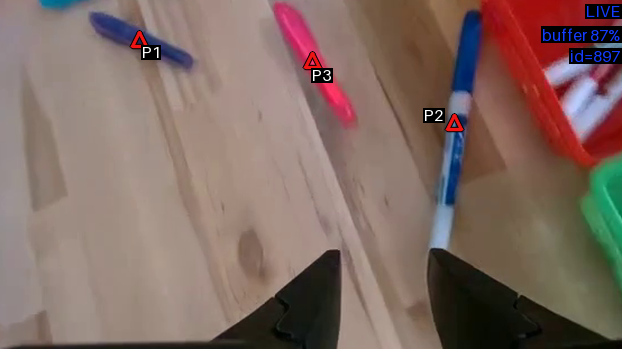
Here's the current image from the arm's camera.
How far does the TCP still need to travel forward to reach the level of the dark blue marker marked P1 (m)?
0.168
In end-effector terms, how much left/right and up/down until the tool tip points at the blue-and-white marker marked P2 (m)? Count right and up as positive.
[0.042, 0.027]
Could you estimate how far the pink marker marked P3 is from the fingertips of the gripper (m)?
0.148
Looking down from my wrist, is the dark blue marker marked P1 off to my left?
Yes.
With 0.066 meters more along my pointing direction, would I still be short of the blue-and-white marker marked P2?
Yes.
